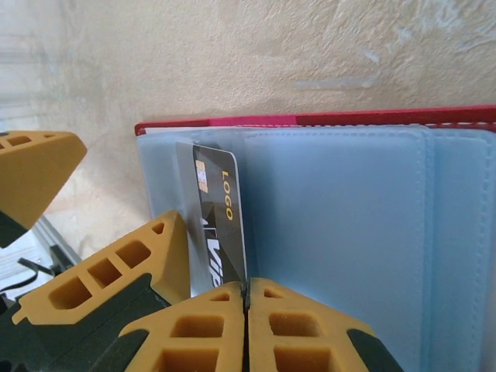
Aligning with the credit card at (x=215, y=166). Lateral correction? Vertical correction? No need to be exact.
11mm to the left, 34mm up

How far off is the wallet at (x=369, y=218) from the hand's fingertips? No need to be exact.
44mm

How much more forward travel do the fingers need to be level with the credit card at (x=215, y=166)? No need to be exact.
21mm

